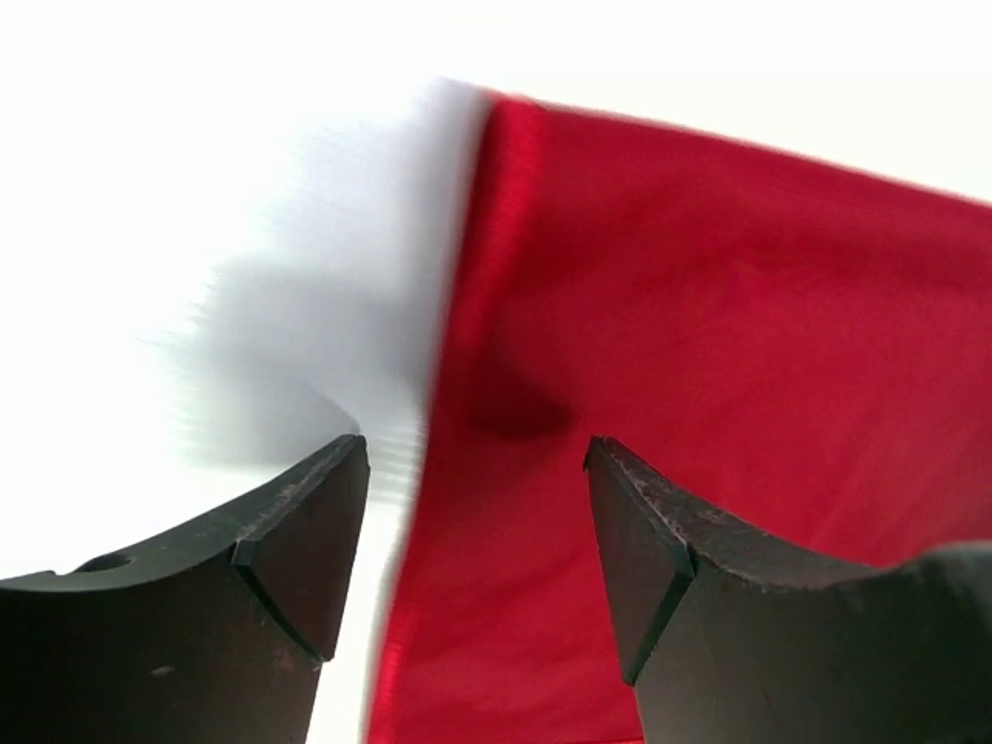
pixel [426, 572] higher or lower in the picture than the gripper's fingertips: lower
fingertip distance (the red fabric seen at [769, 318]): 84 millimeters
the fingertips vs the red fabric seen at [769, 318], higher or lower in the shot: lower
